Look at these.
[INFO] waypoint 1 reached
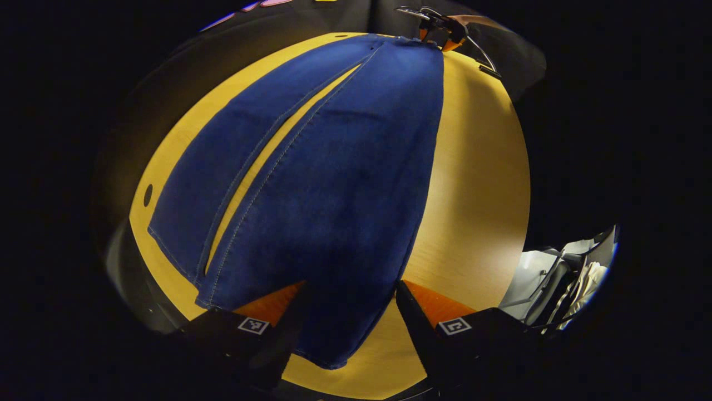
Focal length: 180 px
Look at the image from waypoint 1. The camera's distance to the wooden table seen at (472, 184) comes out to 7.3 in.
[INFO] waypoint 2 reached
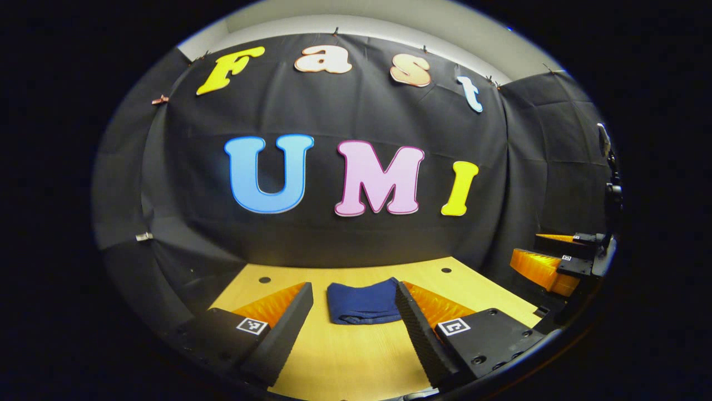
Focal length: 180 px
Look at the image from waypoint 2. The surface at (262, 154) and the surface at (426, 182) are 24.4 in apart.
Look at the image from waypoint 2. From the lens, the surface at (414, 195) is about 25.6 in away.
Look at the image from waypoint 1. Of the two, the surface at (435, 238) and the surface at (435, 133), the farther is the surface at (435, 133).
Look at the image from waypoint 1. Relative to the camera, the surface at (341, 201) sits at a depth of 6.7 in.
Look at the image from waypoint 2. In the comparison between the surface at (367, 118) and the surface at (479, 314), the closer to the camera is the surface at (479, 314).
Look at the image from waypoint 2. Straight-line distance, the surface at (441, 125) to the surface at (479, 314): 28.8 in.
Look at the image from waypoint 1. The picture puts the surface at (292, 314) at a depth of 3.4 in.
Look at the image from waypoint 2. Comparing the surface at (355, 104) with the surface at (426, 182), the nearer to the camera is the surface at (355, 104).
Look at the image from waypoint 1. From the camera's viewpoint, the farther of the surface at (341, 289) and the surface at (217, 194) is the surface at (217, 194).
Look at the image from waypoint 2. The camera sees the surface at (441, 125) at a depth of 23.0 in.
